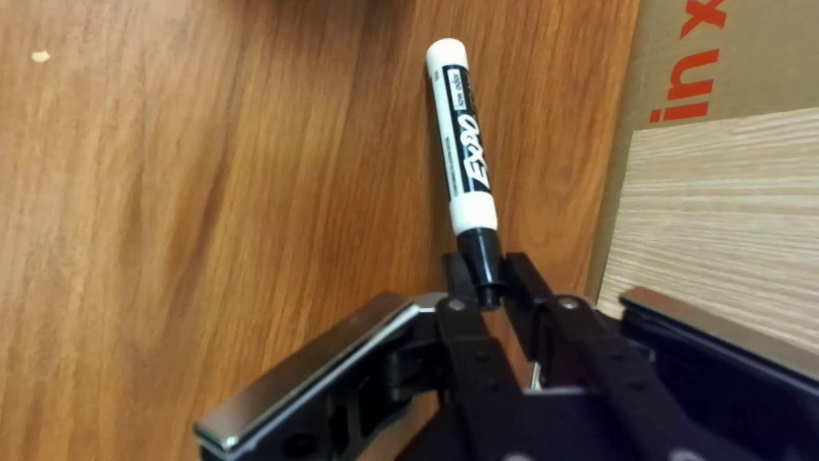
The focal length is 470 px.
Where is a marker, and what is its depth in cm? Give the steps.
Position in the image: (473, 215)
Edges: (446, 177), (487, 169)
Span in the image = sqrt((487 - 446)^2 + (177 - 169)^2) = 42 px
Physical span ≈ 1.6 cm
Depth = focal length * physical span / span in the image = 470 * 1.6 / 42 = 17.9 cm
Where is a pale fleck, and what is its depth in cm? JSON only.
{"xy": [41, 56], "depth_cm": 17.0}
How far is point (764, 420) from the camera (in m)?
0.10
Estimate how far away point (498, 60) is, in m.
0.22
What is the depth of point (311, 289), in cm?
20.6
